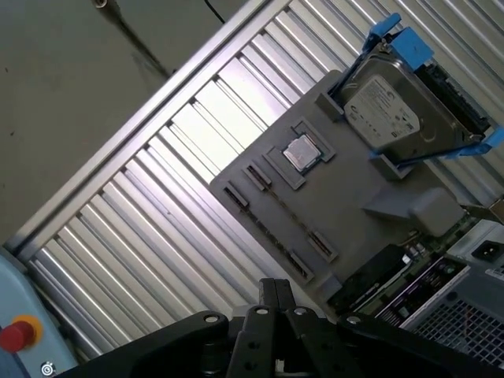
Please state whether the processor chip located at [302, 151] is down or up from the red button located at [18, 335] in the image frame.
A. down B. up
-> B
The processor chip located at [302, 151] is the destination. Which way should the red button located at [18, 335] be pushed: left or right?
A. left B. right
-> B
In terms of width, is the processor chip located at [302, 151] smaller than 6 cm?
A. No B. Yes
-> B
